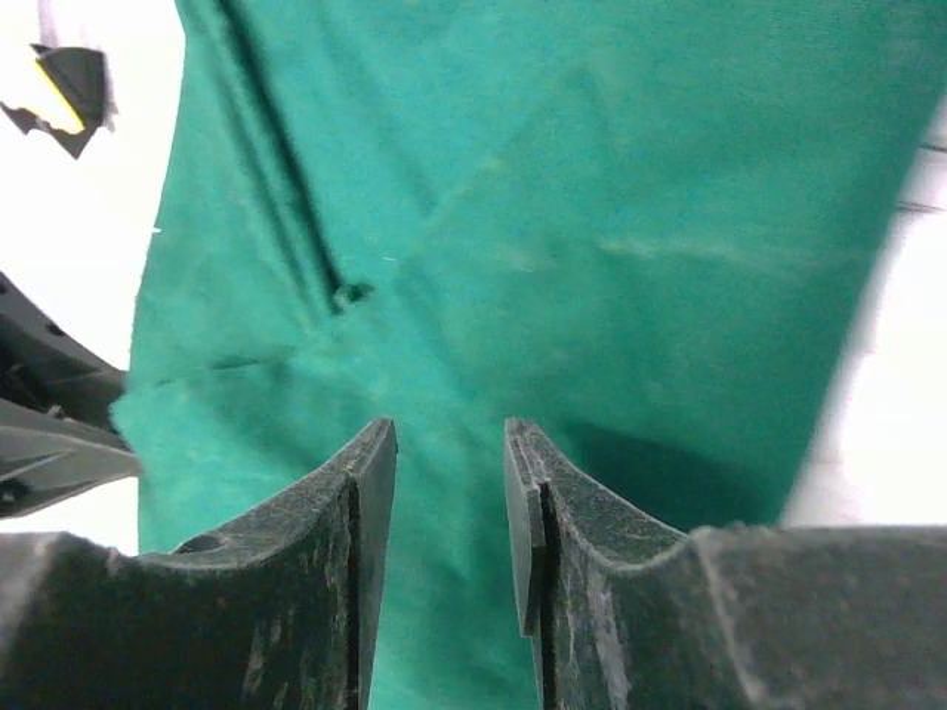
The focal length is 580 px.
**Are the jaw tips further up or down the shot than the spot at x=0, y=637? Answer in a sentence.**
In the shot, the jaw tips appear further up.

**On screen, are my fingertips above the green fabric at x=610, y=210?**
No.

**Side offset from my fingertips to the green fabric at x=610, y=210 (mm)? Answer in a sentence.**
With respect to the gripper tips, the lateral displacement of the green fabric at x=610, y=210 is 39 millimeters to the right.

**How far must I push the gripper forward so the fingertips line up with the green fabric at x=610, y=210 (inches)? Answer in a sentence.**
The approach-axis offset between the TCP and the green fabric at x=610, y=210 is 1.3 inches.

